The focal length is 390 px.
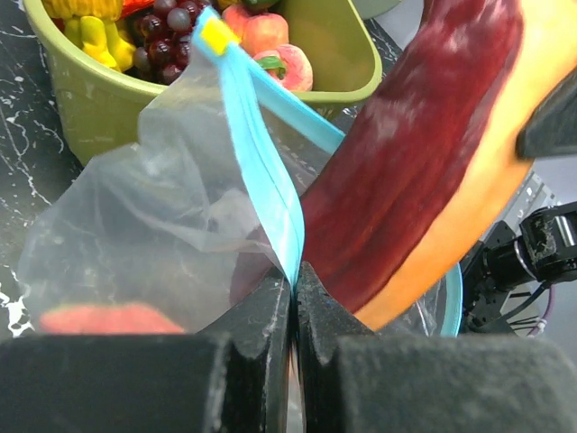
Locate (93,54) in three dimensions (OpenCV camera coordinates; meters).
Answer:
(-0.152, -0.126, 0.307)

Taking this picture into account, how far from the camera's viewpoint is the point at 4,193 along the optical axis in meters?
0.330

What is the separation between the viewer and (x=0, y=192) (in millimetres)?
330

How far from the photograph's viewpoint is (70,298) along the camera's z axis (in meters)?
0.307

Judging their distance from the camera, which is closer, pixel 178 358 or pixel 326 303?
pixel 178 358

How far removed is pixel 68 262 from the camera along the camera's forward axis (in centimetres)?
31.1

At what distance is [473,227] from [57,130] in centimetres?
37.5

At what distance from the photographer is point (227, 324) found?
85 millimetres

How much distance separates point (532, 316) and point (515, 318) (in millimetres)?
38

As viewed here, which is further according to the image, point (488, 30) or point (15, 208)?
point (15, 208)

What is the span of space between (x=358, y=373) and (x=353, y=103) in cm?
31.0

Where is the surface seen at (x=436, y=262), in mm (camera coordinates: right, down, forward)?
(67, 21, 174)

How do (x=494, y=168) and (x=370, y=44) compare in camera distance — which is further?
(x=370, y=44)

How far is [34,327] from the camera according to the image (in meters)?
0.297

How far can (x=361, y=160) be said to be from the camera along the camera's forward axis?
162mm

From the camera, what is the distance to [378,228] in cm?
16.8

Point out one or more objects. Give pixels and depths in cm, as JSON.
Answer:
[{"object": "zipper", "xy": [261, 172], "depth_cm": 12.3}]

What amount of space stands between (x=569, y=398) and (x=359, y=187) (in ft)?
0.449
